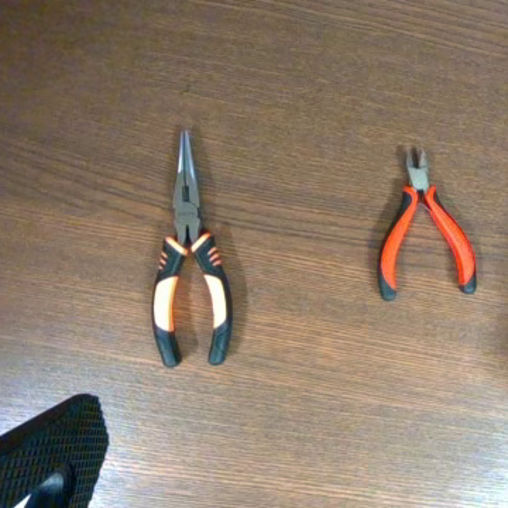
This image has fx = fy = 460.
The left/right gap between the gripper fingers and the long-nose pliers at (192,240) measures 9.1 cm left.
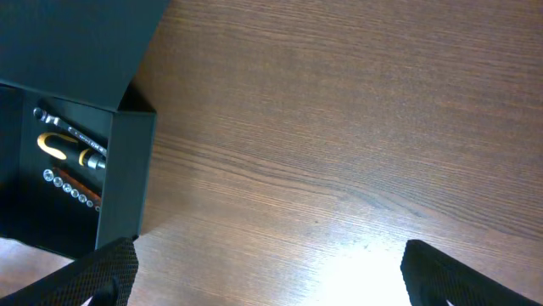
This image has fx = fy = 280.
The left/right gap between the gripper fingers and the screwdriver at (57,144) measures 27.7 cm left.
